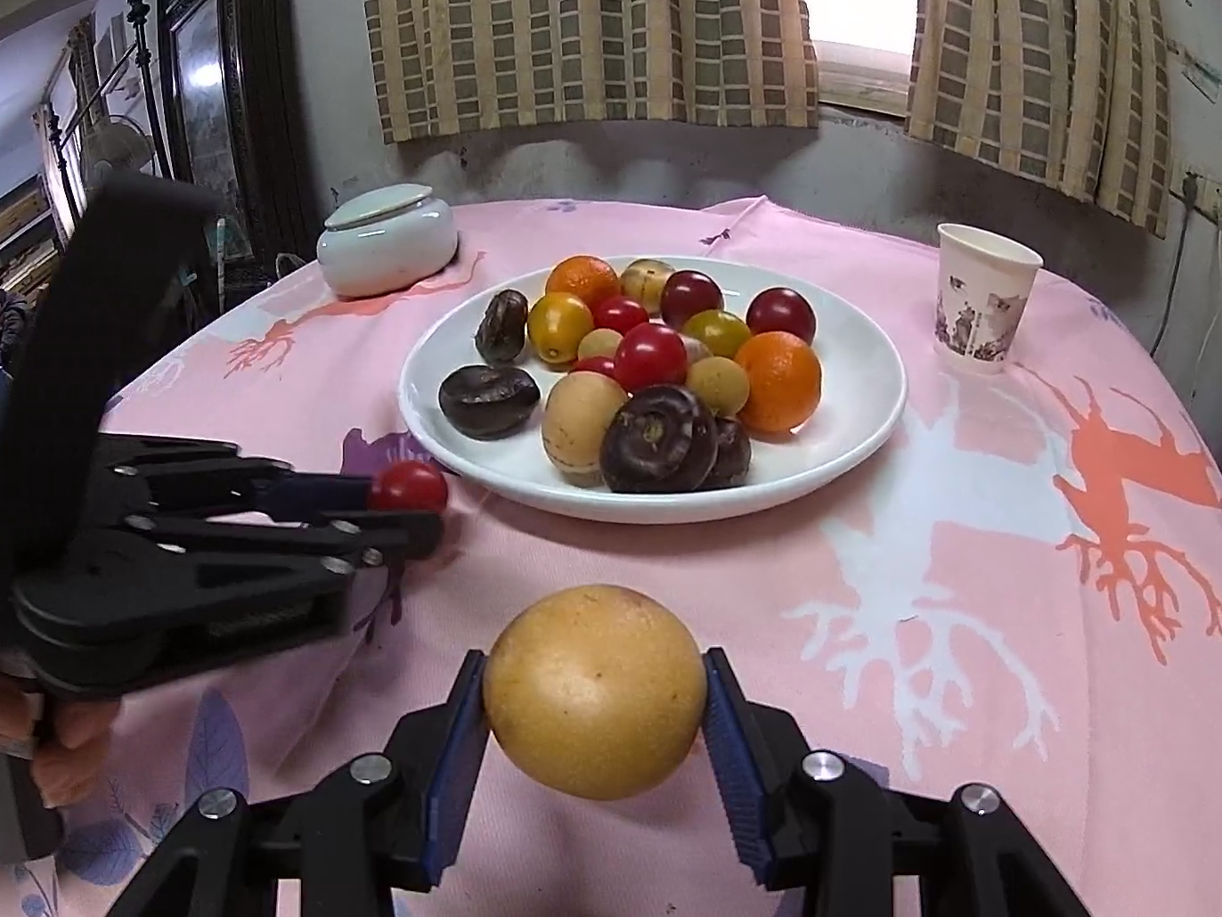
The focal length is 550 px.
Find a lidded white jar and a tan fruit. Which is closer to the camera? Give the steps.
Lidded white jar: at (386, 241), depth: about 40.6 cm
Tan fruit: at (596, 690), depth: about 9.5 cm
Depths: 9.5 < 40.6
Answer: tan fruit
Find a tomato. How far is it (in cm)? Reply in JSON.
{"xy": [409, 487], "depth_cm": 18.9}
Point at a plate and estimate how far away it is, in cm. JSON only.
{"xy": [866, 371], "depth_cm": 25.2}
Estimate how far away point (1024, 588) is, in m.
0.17
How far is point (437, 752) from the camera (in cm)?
8.0
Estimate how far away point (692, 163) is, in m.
0.85
